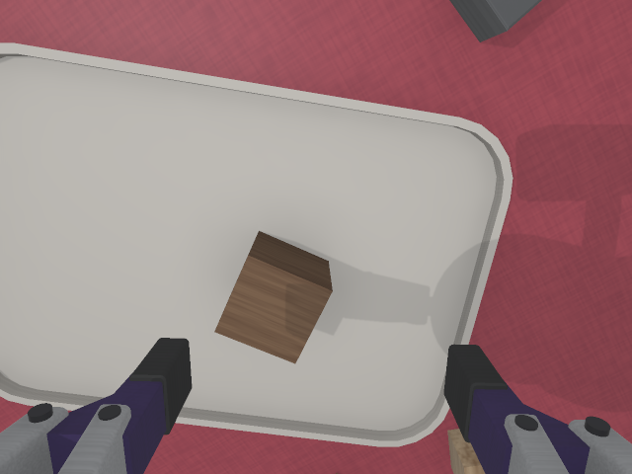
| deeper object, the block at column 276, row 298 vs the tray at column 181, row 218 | The tray |
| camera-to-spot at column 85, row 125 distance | 216 mm |
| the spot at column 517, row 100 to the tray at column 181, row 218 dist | 188 mm |
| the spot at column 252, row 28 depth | 207 mm |
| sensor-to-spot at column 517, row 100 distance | 219 mm |
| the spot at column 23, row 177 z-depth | 222 mm |
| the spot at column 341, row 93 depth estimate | 216 mm |
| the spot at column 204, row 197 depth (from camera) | 227 mm |
